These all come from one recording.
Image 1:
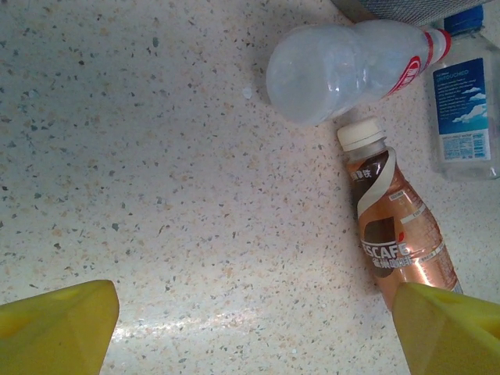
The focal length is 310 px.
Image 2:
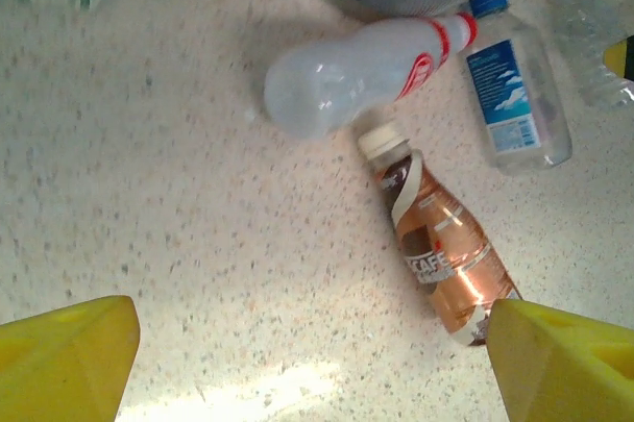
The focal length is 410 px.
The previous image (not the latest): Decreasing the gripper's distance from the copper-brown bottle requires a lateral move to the right.
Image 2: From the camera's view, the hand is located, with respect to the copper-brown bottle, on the left.
